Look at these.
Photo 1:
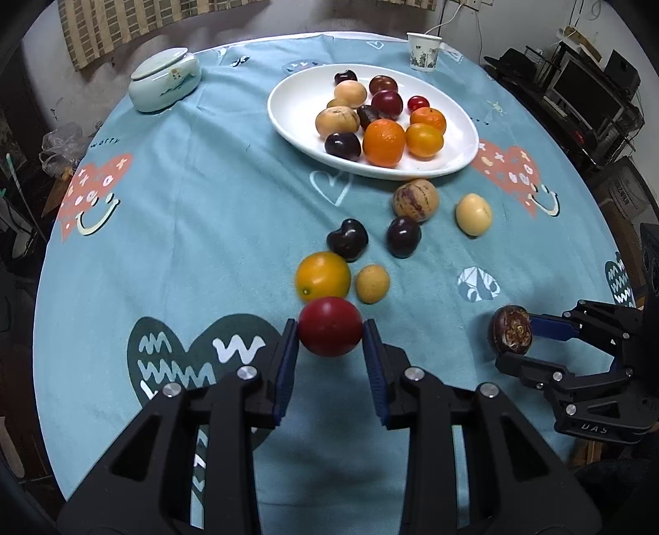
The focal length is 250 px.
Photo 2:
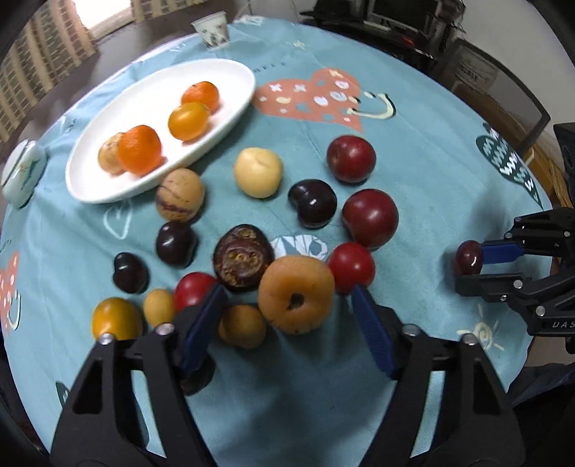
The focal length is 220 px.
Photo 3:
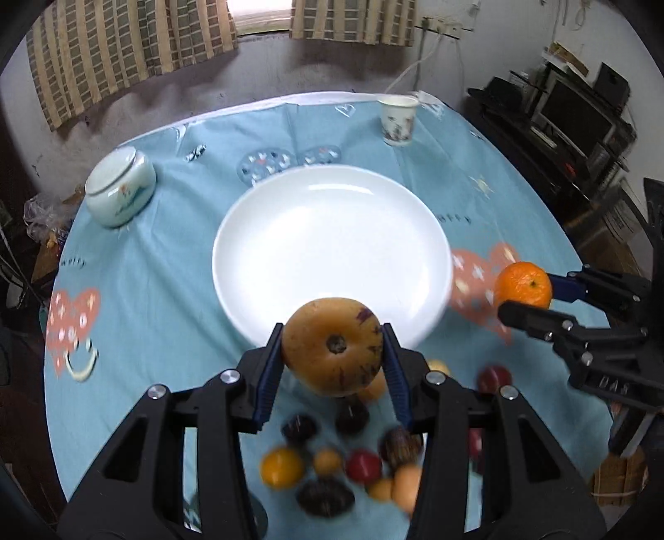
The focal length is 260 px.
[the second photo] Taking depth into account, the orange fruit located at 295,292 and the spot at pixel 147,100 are 33.0cm apart.
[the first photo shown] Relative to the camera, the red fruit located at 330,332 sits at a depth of 11.3cm.
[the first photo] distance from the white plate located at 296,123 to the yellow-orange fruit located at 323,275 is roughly 19.8cm
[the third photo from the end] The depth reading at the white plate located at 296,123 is 25.7cm.
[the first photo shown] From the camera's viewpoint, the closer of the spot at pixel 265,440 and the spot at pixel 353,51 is the spot at pixel 265,440.
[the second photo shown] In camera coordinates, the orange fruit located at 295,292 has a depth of 11.1cm.
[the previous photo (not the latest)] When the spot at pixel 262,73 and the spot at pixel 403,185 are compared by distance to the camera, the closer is the spot at pixel 403,185.
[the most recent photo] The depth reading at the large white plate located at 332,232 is 30.0cm.
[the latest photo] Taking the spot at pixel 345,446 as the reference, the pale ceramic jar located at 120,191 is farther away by 7.6cm.
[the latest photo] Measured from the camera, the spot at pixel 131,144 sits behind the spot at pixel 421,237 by 13.1cm.
